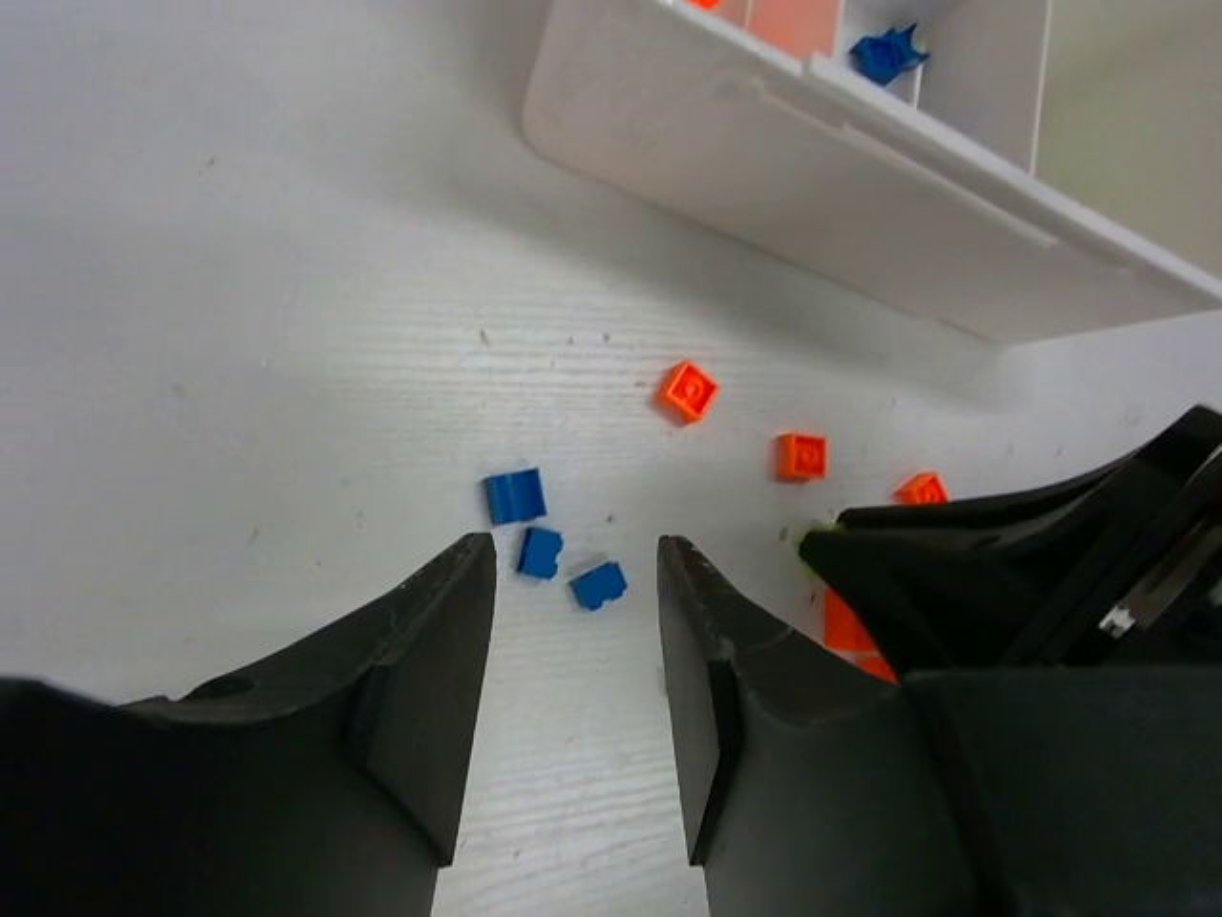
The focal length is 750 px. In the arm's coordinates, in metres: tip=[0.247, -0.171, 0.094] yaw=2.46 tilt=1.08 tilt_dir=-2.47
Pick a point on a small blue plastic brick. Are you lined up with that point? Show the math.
Small blue plastic brick: at (604, 583)
Spot straight below the gripper: (483, 562)
Error right in the image: about 0.039 m
Error up in the image: about -0.007 m
Image right, in the arm's axes = (cos(yaw), sin(yaw)) = (cos(2.46), sin(2.46)) = (-0.777, 0.630)
Image up, in the arm's axes = (-sin(yaw), cos(yaw)) = (-0.630, -0.777)
Move = error right * image right + error up * image up = 0.039 * (-0.777, 0.630) + (-0.007) * (-0.630, -0.777) = (-0.026, 0.030) m
Goal = tip + move = (0.247, -0.171) + (-0.026, 0.030) = (0.221, -0.141) m
Distance to move = sqrt((-0.026)^2 + 0.030^2) = 0.040 m
Lined up (within 0.02 m)? 0.040 >= 0.02, so no
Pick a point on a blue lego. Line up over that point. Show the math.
Blue lego: at (541, 545)
Spot straight below the gripper: (483, 562)
Error right in the image: about 0.018 m
Error up in the image: about 0.005 m
Image right, in the arm's axes = (cos(yaw), sin(yaw)) = (cos(2.46), sin(2.46)) = (-0.777, 0.630)
Image up, in the arm's axes = (-sin(yaw), cos(yaw)) = (-0.630, -0.777)
Move = error right * image right + error up * image up = 0.018 * (-0.777, 0.630) + 0.005 * (-0.630, -0.777) = (-0.017, 0.007) m
Goal = tip + move = (0.247, -0.171) + (-0.017, 0.007) = (0.230, -0.164) m
Distance to move = sqrt((-0.017)^2 + 0.007^2) = 0.018 m
Already lined up (within 0.02 m)? 0.018 < 0.02, so yes
